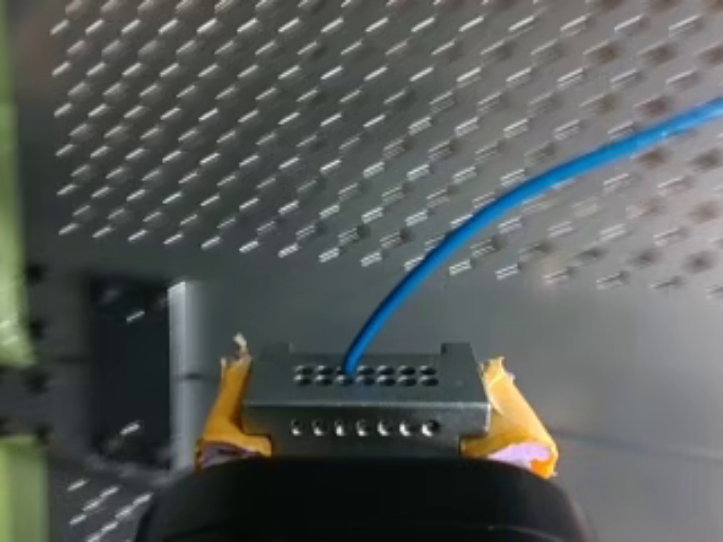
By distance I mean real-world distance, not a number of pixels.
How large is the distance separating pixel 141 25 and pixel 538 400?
250 millimetres

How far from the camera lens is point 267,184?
0.315m

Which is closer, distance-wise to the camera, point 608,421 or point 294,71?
point 608,421

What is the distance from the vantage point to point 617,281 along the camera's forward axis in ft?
0.911

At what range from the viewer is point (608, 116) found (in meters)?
0.272

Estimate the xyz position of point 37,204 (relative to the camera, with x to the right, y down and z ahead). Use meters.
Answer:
(-0.166, -0.034, 0.350)

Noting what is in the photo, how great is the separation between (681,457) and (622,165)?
121 mm

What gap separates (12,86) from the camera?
13.62 inches

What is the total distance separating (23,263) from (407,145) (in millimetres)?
211

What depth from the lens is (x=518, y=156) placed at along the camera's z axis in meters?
0.282

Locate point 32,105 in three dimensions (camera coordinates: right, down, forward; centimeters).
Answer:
(-16.5, -8.3, 34.4)

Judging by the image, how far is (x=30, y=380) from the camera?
0.364 meters

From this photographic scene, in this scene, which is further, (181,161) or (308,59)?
(181,161)

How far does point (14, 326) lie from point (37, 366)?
0.025 m

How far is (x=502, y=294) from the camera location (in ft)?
0.954

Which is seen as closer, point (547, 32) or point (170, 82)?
point (547, 32)

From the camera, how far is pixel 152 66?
324 mm

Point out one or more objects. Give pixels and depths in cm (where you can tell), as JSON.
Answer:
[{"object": "blue cable", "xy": [552, 172]}, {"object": "perforated table", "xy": [247, 125], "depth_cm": 31.4}, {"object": "connector", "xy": [371, 405]}]
